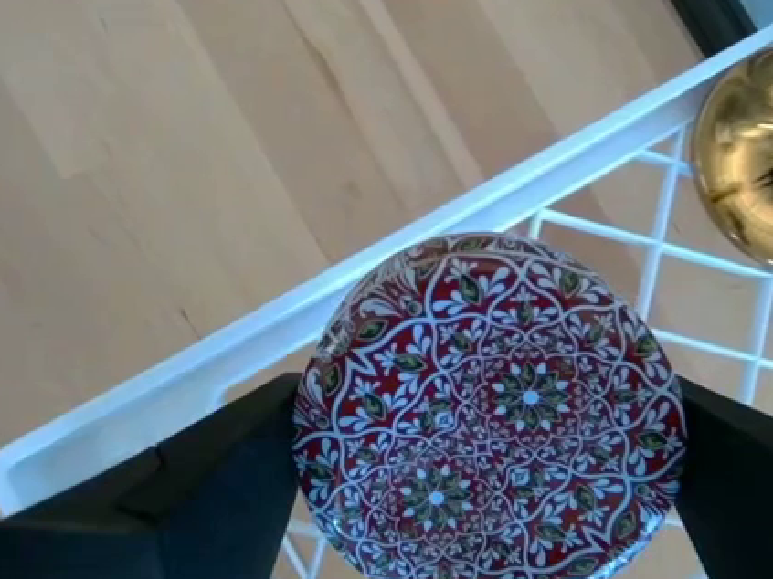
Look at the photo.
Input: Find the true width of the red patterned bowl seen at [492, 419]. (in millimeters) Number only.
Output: 59
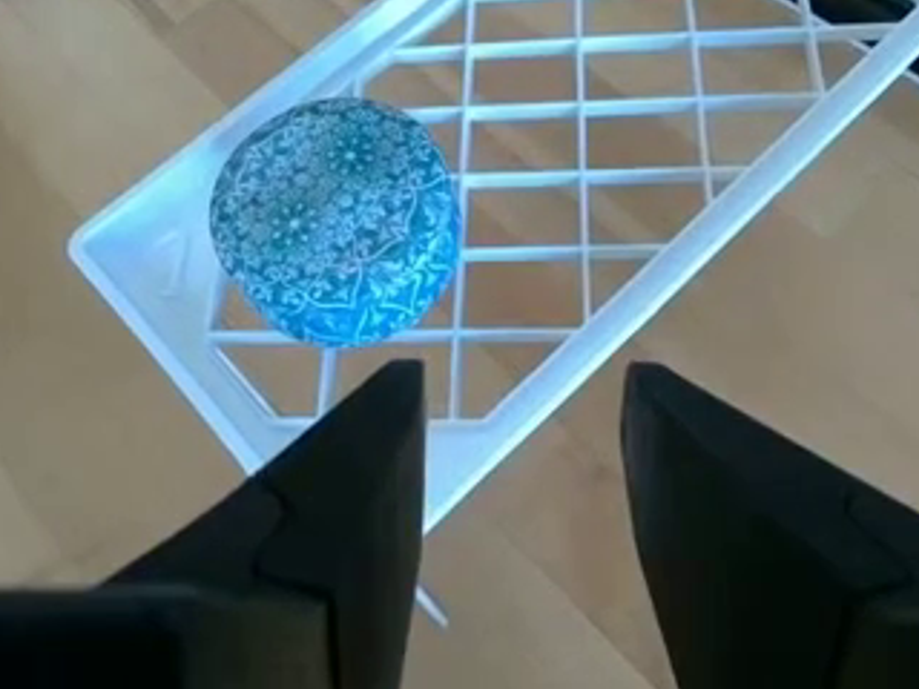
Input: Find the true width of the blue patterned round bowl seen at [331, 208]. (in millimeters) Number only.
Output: 59
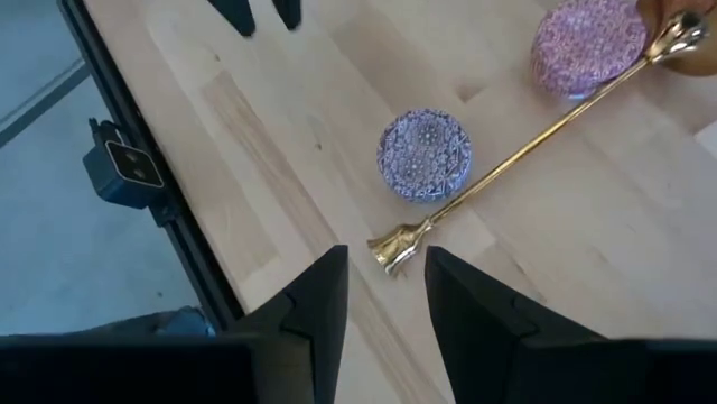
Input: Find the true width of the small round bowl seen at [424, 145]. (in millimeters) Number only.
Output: 61
